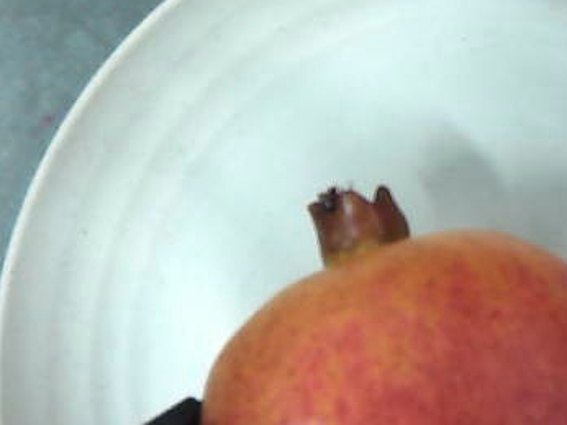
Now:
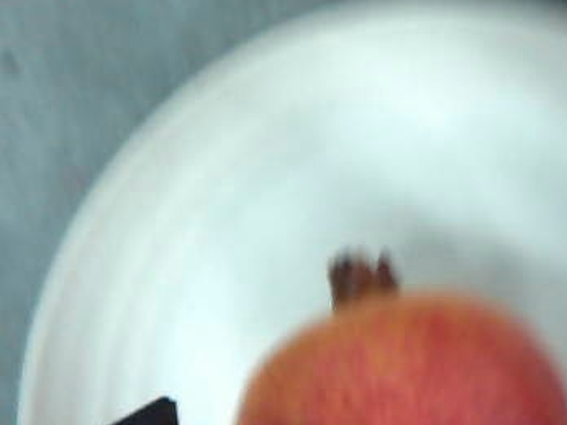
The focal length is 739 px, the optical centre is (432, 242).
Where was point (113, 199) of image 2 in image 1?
[81, 143]
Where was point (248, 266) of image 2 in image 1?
[240, 214]
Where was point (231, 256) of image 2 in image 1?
[221, 204]
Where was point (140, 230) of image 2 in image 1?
[115, 178]
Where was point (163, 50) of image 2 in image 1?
out of view
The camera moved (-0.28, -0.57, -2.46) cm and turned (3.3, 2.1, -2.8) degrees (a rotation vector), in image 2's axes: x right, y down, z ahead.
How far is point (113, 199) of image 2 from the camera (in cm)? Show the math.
Same point in image 1: (81, 143)
Lens distortion: small
With the camera's turn undone = (81, 143) rotated by (-3.3, -2.1, 2.8) degrees = (54, 167)
Shift in x = 54 - 113 = -59 px
Pixels from centre = 54 - 432 = -378 px
Depth = (focal length * move right - pixels from centre * move ahead) / shift = (739 * (-0.28) - (-378) * (-2.46)) / (-59) = (-206.92 - 929.88) / (-59) = -1136.8 / (-59) = 19.3 cm
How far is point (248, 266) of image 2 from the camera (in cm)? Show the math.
Same point in image 1: (240, 214)
Lens distortion: small
With the camera's turn undone = (240, 214) rotated by (-3.3, -2.1, 2.8) degrees = (212, 246)
Shift in x = 212 - 248 = -36 px
Pixels from centre = 212 - 432 = -220 px
Depth = (focal length * move right - pixels from centre * move ahead) / shift = (739 * (-0.28) - (-220) * (-2.46)) / (-36) = (-206.92 - 541.2) / (-36) = -748.12 / (-36) = 20.8 cm
